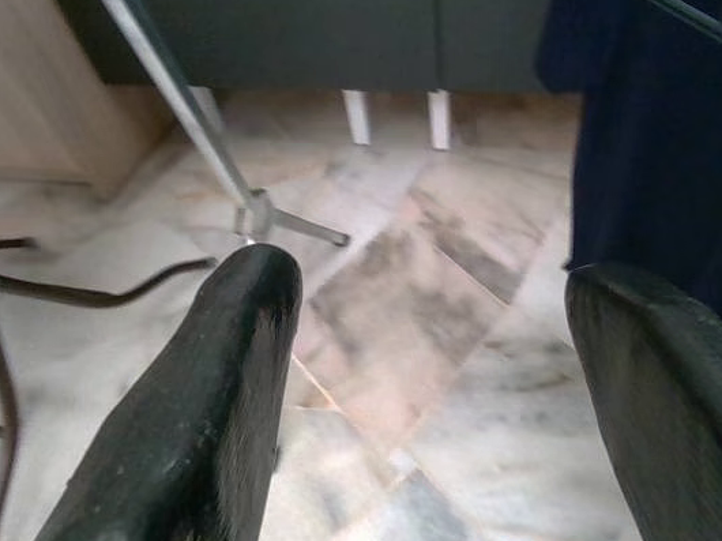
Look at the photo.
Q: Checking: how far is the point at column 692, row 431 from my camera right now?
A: 6.3 centimetres.
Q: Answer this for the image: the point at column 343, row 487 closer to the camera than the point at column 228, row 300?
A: No.
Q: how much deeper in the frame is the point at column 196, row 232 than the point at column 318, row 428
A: 32.1 centimetres.
